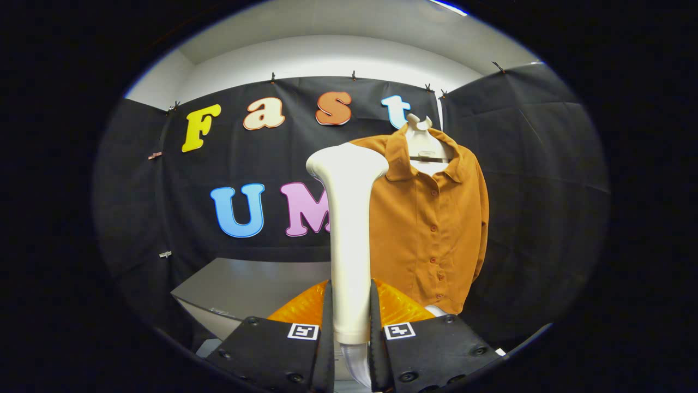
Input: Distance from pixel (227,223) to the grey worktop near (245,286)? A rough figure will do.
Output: Approximately 575 millimetres.
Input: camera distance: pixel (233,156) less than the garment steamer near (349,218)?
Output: No.
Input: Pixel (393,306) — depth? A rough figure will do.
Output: Approximately 91 millimetres.
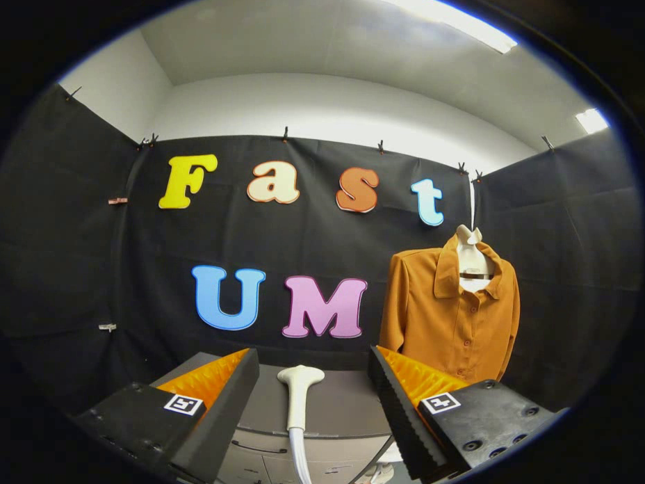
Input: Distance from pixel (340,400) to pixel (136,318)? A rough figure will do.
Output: Approximately 1017 millimetres.
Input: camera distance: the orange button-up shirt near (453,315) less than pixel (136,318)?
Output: Yes.
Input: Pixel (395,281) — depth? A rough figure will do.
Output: Approximately 482 millimetres.
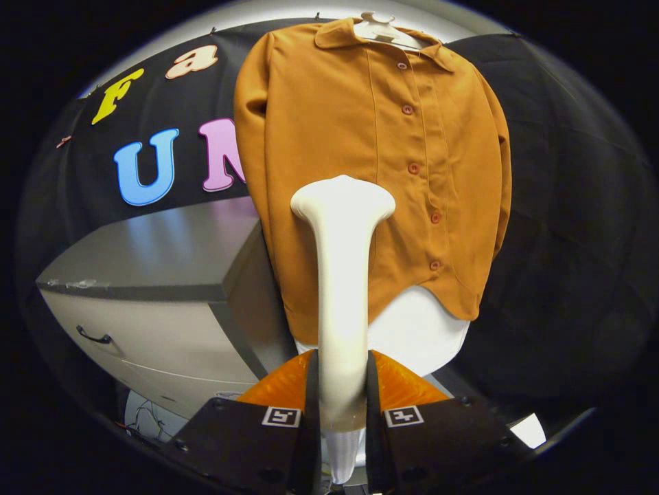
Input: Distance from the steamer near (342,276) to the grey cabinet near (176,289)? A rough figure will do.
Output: Approximately 121 millimetres.
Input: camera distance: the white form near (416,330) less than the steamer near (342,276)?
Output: No.
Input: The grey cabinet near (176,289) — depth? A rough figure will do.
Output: Approximately 133 millimetres.
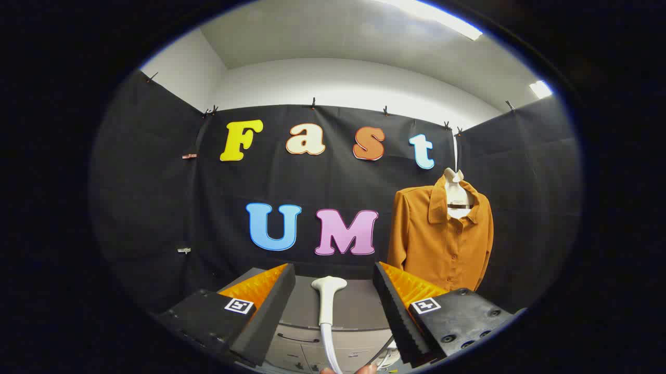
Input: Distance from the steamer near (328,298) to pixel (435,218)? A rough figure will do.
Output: Approximately 414 millimetres.
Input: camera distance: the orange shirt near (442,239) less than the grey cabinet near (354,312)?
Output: No.
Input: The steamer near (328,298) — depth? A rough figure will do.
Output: Approximately 407 millimetres.
